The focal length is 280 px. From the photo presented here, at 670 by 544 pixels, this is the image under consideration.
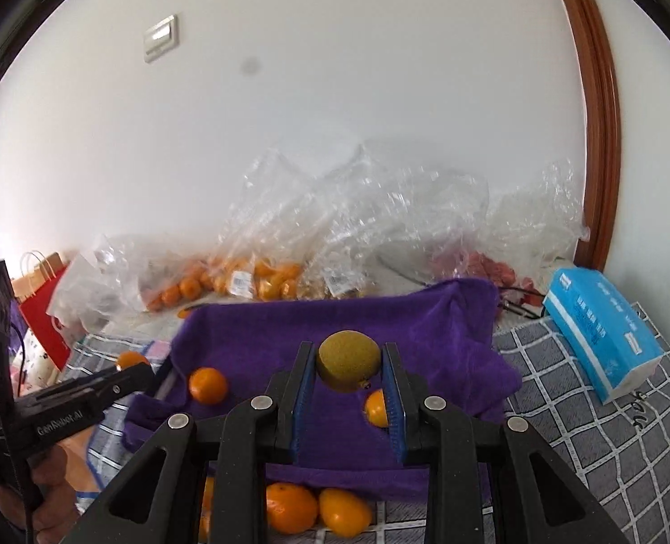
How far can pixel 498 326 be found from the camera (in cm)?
27.7

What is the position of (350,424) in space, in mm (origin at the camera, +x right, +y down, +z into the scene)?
(12, 129, 209)

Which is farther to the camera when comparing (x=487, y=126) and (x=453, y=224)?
(x=487, y=126)

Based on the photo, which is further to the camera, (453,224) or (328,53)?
(328,53)

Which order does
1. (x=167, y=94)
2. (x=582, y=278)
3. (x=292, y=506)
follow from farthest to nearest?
(x=167, y=94), (x=582, y=278), (x=292, y=506)

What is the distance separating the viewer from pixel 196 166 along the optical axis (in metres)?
0.439

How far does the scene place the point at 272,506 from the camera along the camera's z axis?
13.0cm

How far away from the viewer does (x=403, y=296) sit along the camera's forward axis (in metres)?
0.312

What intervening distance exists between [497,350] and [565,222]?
0.750ft

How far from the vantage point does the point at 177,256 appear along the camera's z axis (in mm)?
428

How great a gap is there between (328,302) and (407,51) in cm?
39.2

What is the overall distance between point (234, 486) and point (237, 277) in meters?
0.400

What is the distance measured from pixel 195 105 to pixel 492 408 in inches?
23.13

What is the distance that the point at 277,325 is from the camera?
331 mm

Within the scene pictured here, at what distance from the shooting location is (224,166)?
43.4cm

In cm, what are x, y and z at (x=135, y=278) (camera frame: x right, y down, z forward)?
(-33.1, 0.9, 37.3)

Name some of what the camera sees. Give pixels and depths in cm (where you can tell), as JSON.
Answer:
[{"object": "towel", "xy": [268, 341], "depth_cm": 32.1}, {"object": "blue tissue pack", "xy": [600, 332]}, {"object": "greenish-brown fruit", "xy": [349, 366], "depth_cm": 10.5}]

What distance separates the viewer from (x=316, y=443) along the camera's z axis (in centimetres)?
19.8
